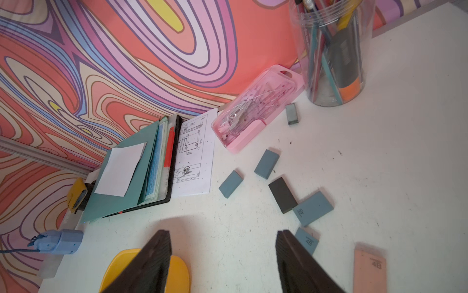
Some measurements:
Question: Does the end effector need a leftward or rightward shift to align with the erasers? Reply in plain English.
Answer: Measured against the claw, the erasers lie right.

Question: Measured only along the gripper's pointing direction, how far away from the fingertips is the erasers? [cm] Reply in plain English.
Answer: The forward distance from the fingertips along the gripper's axis to the erasers is 18.5 cm.

